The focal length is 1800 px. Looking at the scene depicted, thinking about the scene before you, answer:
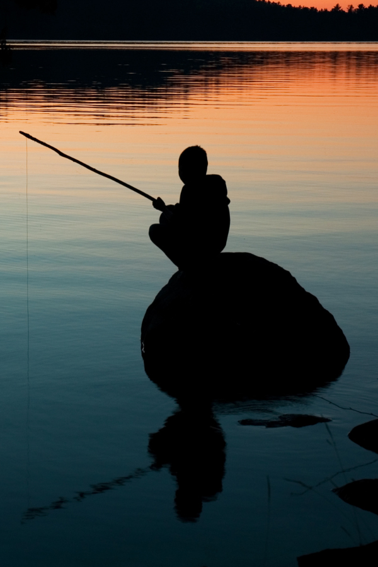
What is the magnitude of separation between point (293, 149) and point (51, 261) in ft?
65.9

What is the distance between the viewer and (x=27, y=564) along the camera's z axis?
28.8ft

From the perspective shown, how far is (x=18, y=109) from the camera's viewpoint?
60594mm

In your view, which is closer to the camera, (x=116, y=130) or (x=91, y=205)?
(x=91, y=205)

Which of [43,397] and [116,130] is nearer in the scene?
[43,397]

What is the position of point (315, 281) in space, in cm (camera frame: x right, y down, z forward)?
(137, -2, 1956)

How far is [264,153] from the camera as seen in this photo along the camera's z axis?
3947 cm

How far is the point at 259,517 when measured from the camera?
9695mm

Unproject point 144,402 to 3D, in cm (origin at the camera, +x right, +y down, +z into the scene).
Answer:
(-33, 88, 1318)

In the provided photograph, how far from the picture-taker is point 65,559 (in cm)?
889

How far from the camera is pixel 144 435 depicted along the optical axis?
39.2 ft

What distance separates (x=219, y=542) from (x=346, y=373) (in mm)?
5324

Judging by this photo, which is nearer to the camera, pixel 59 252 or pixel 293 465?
pixel 293 465

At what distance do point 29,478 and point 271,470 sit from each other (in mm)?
1443

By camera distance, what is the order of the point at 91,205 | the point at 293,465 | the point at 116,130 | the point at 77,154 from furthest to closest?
the point at 116,130 → the point at 77,154 → the point at 91,205 → the point at 293,465

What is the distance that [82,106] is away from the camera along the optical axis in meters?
64.1

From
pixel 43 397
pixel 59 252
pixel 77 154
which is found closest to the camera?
pixel 43 397

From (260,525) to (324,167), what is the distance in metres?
26.6

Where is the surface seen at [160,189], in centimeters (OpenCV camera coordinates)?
(-47, -155, 2950)

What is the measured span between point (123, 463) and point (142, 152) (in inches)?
1128

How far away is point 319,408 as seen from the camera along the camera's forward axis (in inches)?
508

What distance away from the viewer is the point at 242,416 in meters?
12.6

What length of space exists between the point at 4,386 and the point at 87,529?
435 cm
